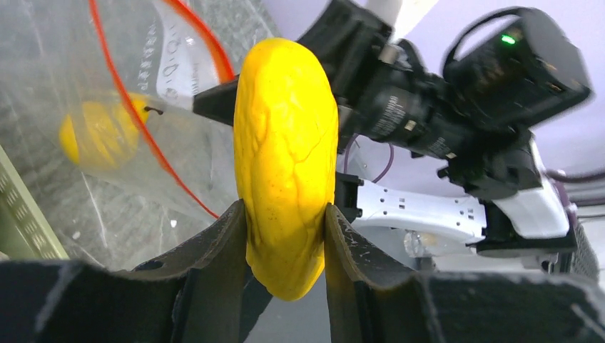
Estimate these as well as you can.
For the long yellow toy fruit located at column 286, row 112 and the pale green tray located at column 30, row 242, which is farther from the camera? It's the pale green tray.
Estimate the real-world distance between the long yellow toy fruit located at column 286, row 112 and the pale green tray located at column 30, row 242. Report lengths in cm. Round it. It comes to 32 centimetres.
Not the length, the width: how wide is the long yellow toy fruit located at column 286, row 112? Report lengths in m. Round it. I'd put it at 0.04 metres.
